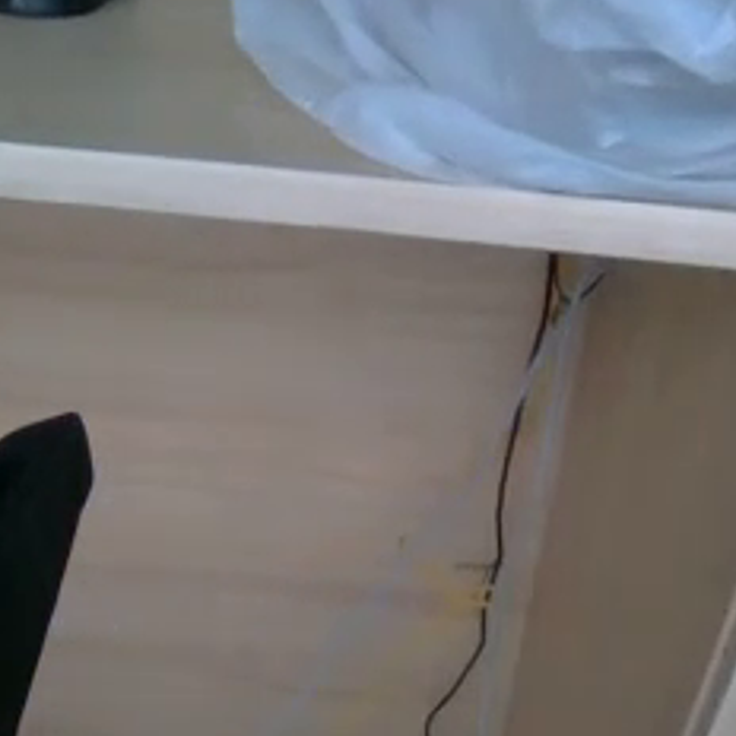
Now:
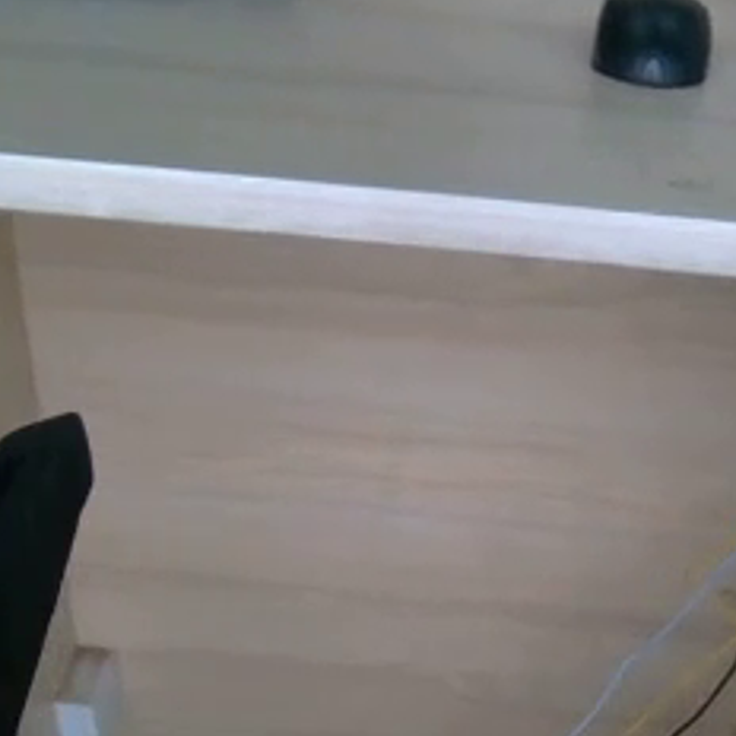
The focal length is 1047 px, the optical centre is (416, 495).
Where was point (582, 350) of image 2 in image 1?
[270, 315]
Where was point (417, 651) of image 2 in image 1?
[172, 621]
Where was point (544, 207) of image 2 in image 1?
out of view
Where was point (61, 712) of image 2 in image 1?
out of view
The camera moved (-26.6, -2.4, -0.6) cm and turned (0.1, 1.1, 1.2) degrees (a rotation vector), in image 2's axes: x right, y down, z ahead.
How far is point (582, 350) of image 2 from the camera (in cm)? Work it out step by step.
Match in image 1: (270, 315)
Lens distortion: small
Without the rotation = (270, 315) rotated by (-0.1, -1.1, -1.2) degrees = (246, 320)
Parallax in x = 246 − 582 = -336 px
Pixels from centre = 246 − 416 = -170 px
Depth = (focal length × move right − pixels from centre × move ahead) ÷ parallax = (1047 × (-26.6) − (-170) × (-0.6)) ÷ (-336) = (-27850.2 − 102) ÷ (-336) = -27952.2 ÷ (-336) = 83.2 cm
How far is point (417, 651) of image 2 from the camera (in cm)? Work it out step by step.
Match in image 1: (172, 621)
Lens distortion: small
Without the rotation = (172, 621) rotated by (-0.1, -1.1, -1.2) degrees = (153, 629)
Parallax in x = 153 − 417 = -264 px
Pixels from centre = 153 − 416 = -263 px
Depth = (focal length × move right − pixels from centre × move ahead) ÷ parallax = (1047 × (-26.6) − (-263) × (-0.6)) ÷ (-264) = (-27850.2 − 157.8) ÷ (-264) = -28008 ÷ (-264) = 106.1 cm
